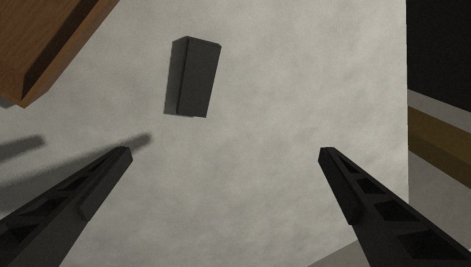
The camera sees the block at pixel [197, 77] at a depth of 18.8 centimetres.
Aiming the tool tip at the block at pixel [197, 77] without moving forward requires 2.9 centimetres left and 1.5 centimetres up.
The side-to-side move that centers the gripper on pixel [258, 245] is 4.0 centimetres right.
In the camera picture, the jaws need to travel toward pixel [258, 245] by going down.
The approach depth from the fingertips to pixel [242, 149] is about 12.2 centimetres.
